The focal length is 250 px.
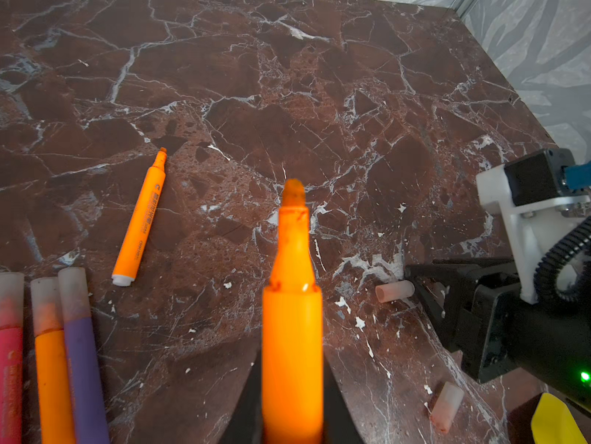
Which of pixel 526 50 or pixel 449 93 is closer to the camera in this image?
pixel 449 93

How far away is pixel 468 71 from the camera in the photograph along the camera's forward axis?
18.74 inches

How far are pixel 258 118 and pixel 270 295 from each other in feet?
0.887

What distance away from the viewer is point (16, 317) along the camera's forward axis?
16.4 cm

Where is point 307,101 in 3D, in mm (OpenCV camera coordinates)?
(15, -149, 329)

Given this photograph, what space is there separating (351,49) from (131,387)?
47.9 cm

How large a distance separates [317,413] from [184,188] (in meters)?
0.222

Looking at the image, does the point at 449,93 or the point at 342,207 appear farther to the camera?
the point at 449,93

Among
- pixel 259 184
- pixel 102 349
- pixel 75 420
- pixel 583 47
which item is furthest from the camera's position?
pixel 583 47

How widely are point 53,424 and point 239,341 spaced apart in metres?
0.116

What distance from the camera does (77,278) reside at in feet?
0.592

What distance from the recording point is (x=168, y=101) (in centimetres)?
27.2

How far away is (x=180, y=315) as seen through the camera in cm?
19.8

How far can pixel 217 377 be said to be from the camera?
190 mm

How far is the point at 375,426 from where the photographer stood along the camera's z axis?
207 millimetres

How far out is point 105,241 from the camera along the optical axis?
0.204 metres

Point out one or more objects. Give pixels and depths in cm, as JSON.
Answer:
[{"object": "close pen", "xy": [291, 346], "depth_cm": 5.9}]

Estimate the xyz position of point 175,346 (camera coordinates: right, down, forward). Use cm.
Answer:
(-9.2, 8.9, 19.0)
